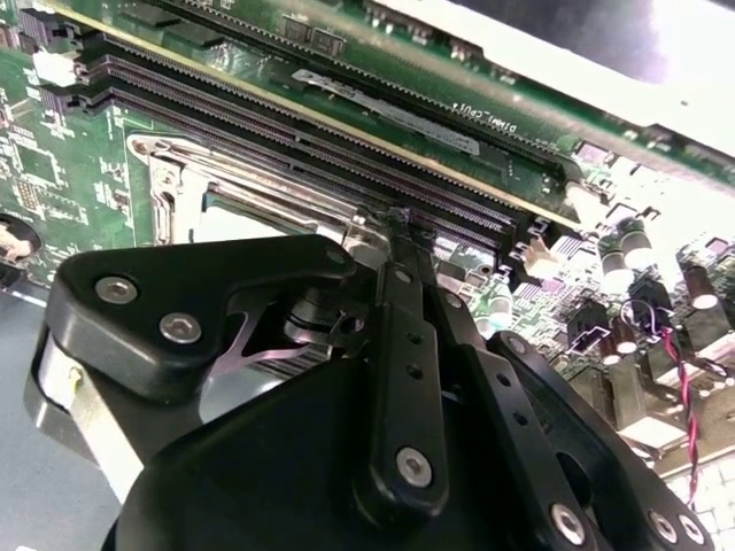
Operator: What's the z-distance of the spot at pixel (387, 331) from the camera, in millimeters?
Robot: 90 mm.
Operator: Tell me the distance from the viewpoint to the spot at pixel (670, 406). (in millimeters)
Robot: 151 mm.
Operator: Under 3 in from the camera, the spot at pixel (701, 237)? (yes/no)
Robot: No.
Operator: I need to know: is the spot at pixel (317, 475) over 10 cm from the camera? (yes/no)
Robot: No.
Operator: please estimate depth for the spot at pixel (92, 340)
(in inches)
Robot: 2.7 in.
